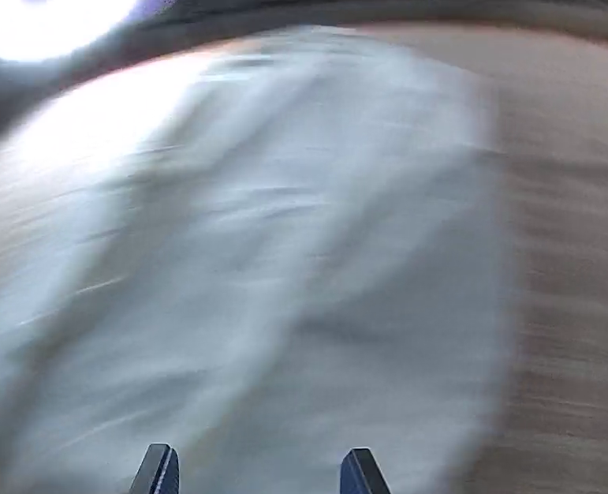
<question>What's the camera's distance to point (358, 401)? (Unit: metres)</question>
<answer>0.201 metres</answer>
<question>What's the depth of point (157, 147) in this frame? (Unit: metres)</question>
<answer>0.420 metres</answer>
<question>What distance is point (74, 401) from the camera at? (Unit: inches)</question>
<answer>9.2 inches</answer>
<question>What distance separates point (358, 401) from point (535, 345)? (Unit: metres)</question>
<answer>0.088 metres</answer>
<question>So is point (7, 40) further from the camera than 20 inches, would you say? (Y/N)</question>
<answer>Y</answer>
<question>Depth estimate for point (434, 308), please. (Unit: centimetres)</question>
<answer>22.1 centimetres</answer>
